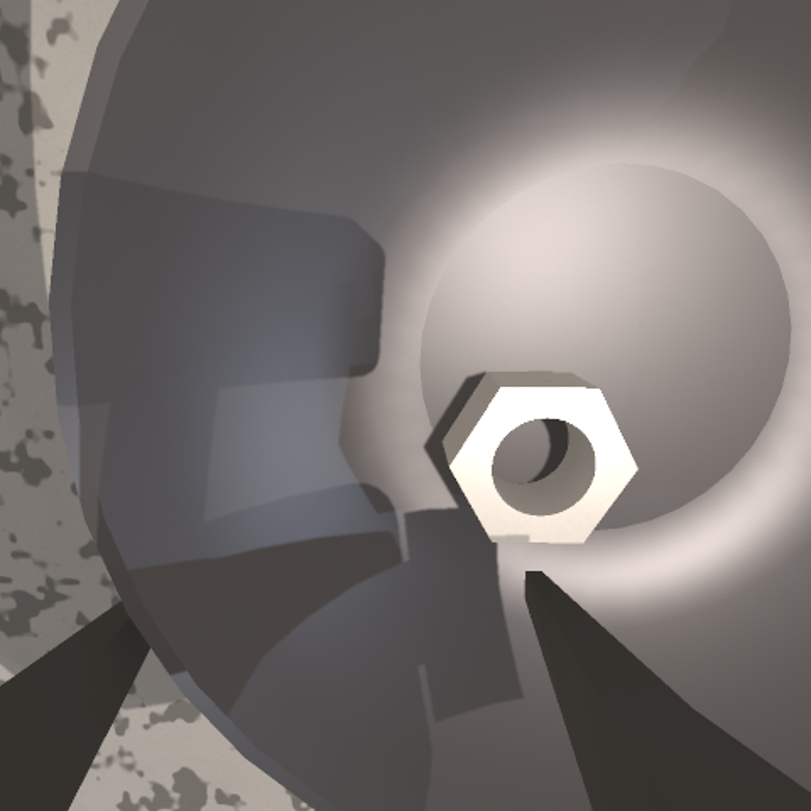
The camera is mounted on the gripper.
To be in line with the bowl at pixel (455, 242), the fingertips should slide 22 millimetres right.
In the gripper's frame, the nut sits relative to its pointing line, up or down, at 16 millimetres up.
From the fingertips, the distance to the spot at pixel (24, 428) comes to 85 millimetres.
The gripper's remaining advance to be level with the bowl is 22 millimetres.
The spot at pixel (548, 261) sits 79 millimetres from the gripper's fingertips.
Expressed in the hand's own frame, the displacement to the spot at pixel (51, 75) is 59 millimetres left, 99 millimetres up and 28 millimetres forward.
The approach depth from the fingertips to the nut is about 10 millimetres.
